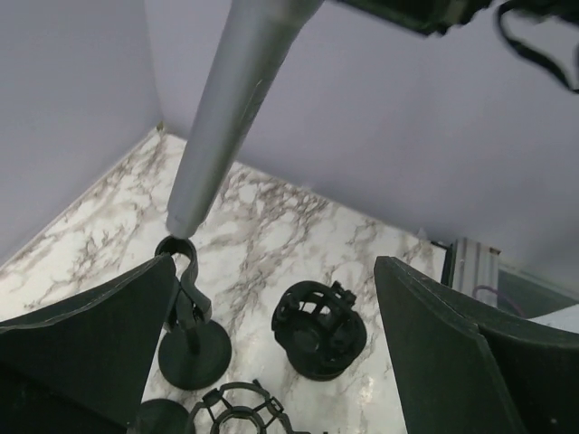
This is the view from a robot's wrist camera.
* **the surface at (68, 260) camera depth:** 608 millimetres
* **dist the surface at (334, 375) to the surface at (379, 89):** 481 millimetres
* **camera-to-surface at (334, 375) distance:** 553 millimetres
* **the surface at (469, 74) depth estimate:** 538 millimetres
